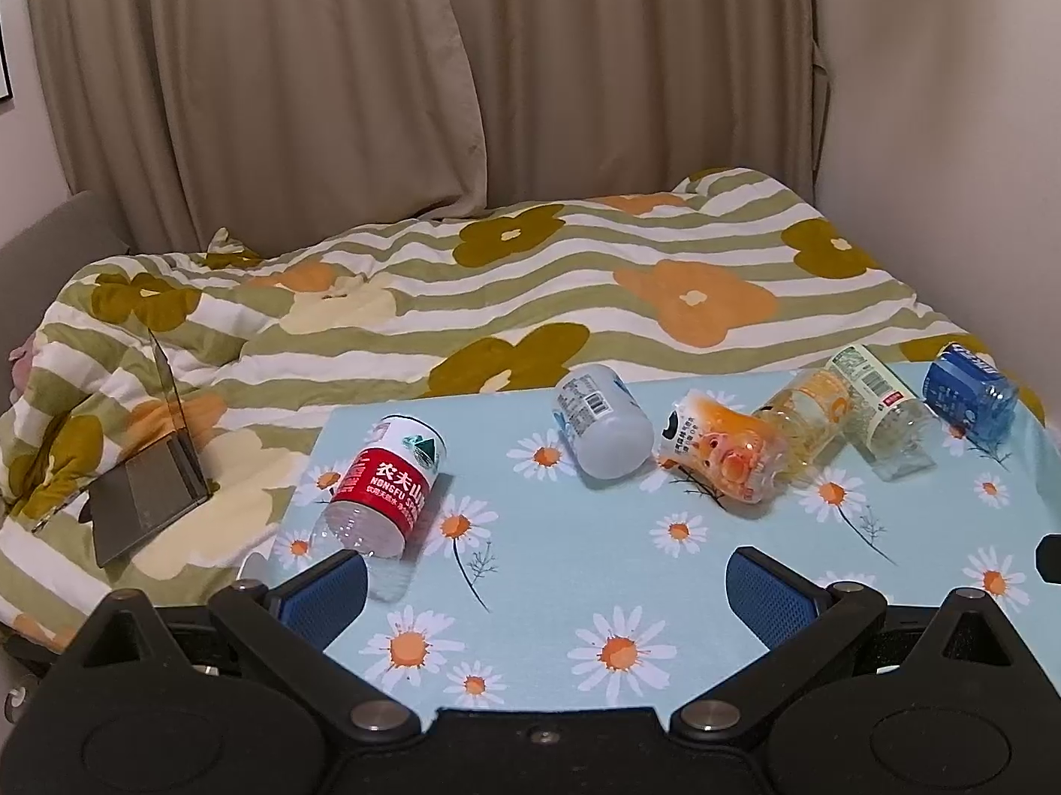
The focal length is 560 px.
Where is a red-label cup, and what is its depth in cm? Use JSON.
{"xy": [388, 488], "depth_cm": 37.1}
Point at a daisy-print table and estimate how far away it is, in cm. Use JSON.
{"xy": [557, 582], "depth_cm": 36.7}
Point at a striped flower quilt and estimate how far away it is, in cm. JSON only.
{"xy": [557, 281], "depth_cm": 99.8}
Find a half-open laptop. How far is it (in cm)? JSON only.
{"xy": [155, 462], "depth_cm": 79.0}
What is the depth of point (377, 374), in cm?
91.9
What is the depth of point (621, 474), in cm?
42.6
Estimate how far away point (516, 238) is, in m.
1.24
